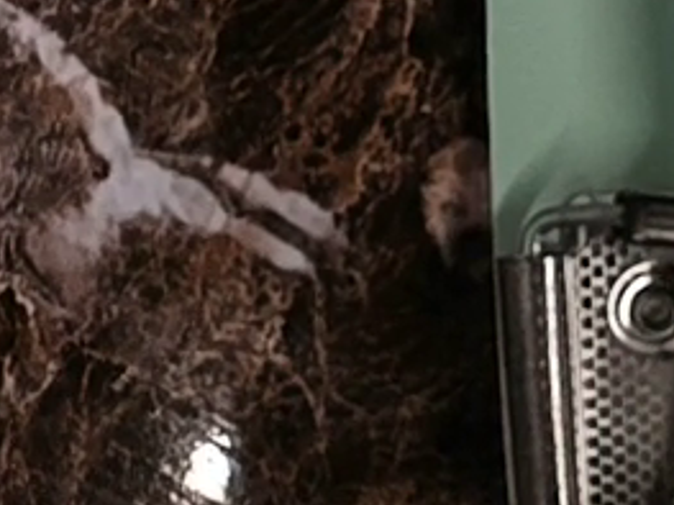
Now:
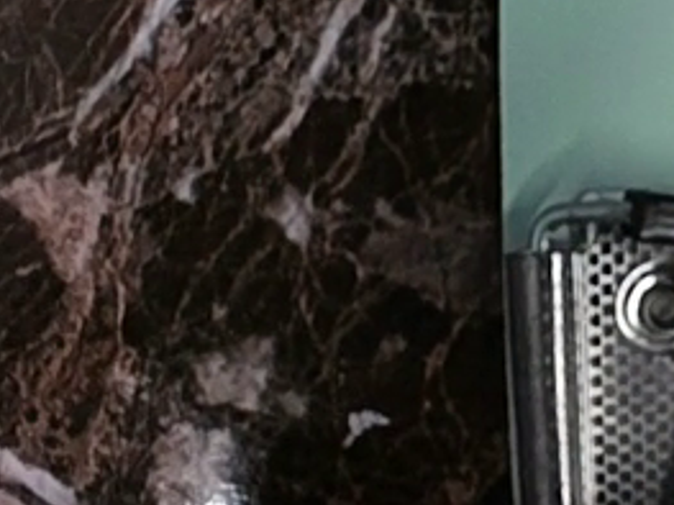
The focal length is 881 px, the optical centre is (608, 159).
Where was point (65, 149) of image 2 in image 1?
out of view
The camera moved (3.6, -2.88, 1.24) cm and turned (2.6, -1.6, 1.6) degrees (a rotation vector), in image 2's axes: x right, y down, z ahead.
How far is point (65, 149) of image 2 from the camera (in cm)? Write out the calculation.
Match in image 1: out of view, so can't triangulate
Estimated depth ≈ 9.2 cm
